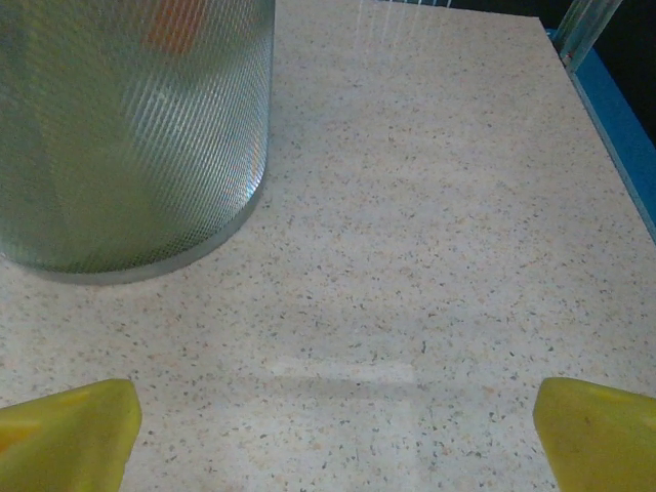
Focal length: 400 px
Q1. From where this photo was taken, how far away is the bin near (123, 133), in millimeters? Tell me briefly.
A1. The bin near (123, 133) has a depth from the camera of 181 mm.

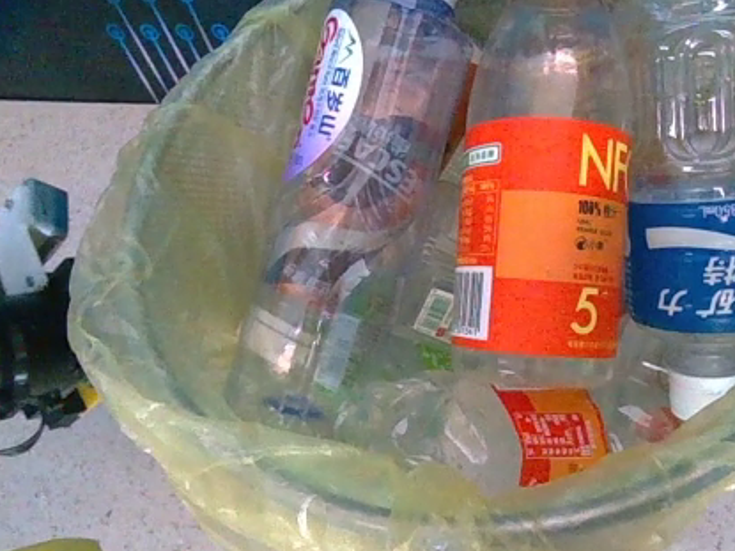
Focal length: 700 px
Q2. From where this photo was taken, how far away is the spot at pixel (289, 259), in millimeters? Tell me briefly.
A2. The spot at pixel (289, 259) has a depth from the camera of 252 mm.

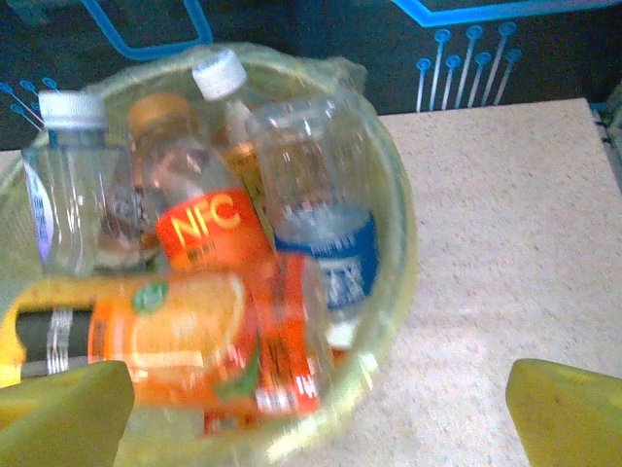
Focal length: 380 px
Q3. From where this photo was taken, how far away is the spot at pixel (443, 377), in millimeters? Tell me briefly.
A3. The spot at pixel (443, 377) has a depth from the camera of 411 mm.

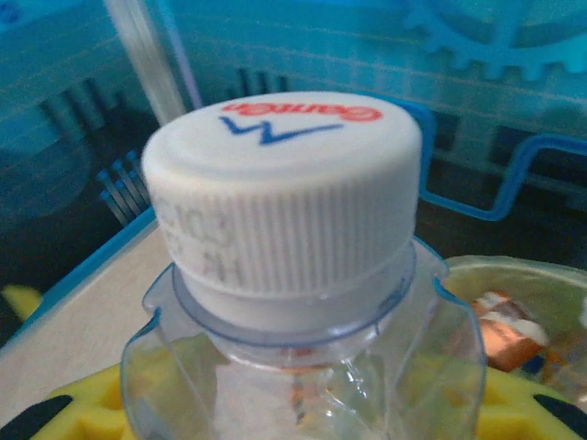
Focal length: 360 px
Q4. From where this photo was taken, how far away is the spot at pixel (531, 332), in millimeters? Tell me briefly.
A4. The spot at pixel (531, 332) has a depth from the camera of 277 mm.

